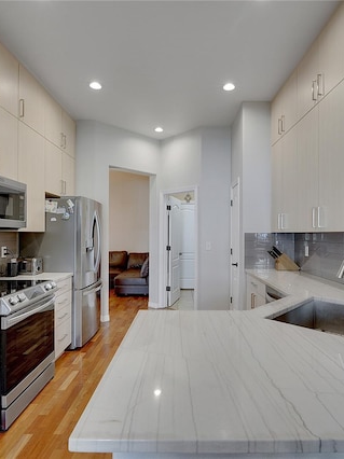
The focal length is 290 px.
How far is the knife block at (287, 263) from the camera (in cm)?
327.4
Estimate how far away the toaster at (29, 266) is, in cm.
301.8
